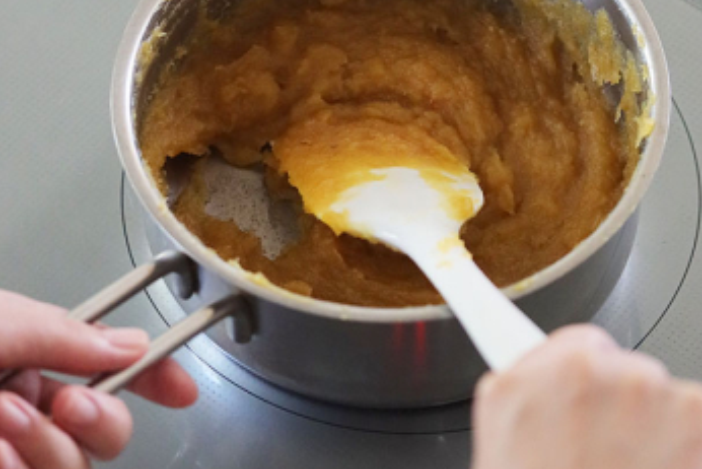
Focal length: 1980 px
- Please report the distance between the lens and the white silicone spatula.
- 57.8cm.
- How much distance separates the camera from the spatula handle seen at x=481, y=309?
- 52.2cm.
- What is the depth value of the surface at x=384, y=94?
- 66.1cm.
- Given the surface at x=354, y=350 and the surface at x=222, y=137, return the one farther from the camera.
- The surface at x=222, y=137.
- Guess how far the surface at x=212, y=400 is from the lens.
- 59.2cm.
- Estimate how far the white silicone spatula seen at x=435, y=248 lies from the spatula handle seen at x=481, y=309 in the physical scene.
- 5.8cm.
